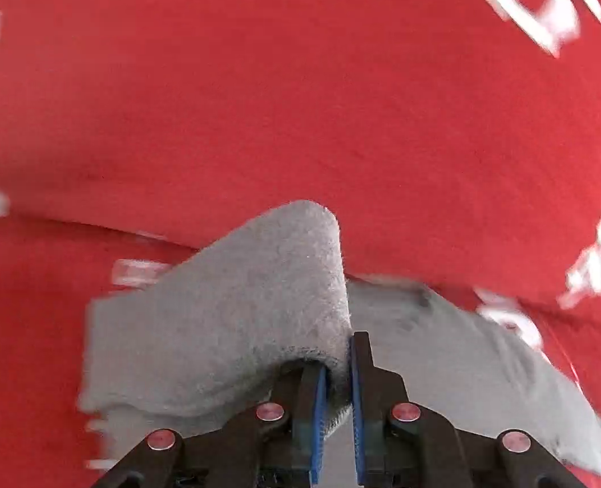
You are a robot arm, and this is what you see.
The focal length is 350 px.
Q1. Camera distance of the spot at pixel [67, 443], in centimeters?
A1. 17.7 centimeters

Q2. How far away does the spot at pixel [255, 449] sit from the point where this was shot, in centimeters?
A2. 6.9 centimeters

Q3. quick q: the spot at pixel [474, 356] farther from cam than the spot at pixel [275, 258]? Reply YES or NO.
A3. YES

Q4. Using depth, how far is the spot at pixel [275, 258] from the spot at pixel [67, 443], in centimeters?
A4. 20.9 centimeters

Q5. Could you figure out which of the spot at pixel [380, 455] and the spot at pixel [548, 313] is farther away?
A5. The spot at pixel [548, 313]

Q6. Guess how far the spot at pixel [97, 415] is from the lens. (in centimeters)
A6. 19.1 centimeters

